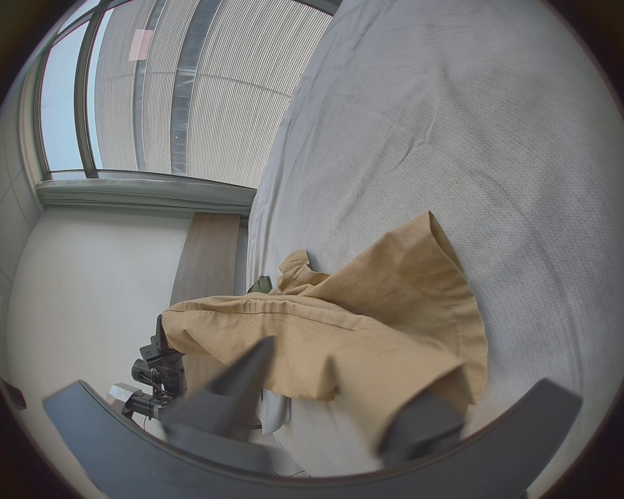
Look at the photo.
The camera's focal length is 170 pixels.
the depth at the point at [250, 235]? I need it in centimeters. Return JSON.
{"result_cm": 112.8}
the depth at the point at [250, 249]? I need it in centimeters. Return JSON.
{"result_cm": 105.2}
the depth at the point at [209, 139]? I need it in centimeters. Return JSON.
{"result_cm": 92.9}
